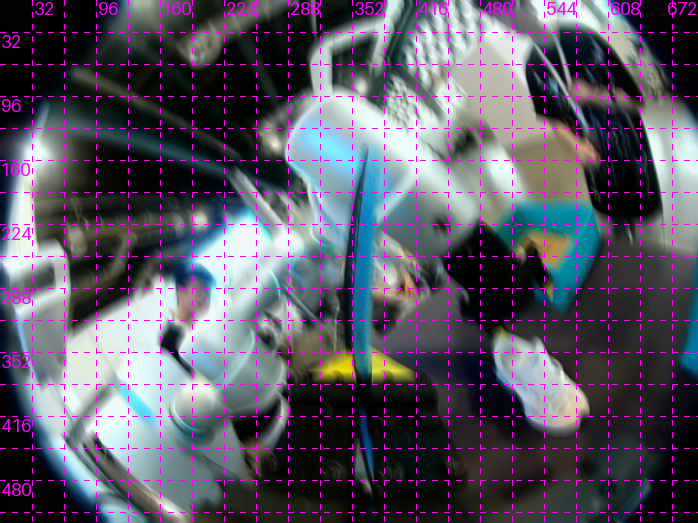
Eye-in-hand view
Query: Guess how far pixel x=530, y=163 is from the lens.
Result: 3.09m.
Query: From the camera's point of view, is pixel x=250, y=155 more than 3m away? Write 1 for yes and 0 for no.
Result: 1
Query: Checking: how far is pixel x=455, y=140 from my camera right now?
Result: 6.16m.
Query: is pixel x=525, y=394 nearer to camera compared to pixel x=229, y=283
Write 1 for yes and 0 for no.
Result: 1
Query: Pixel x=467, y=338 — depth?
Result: 0.64m.
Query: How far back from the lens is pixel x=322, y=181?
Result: 0.19m.
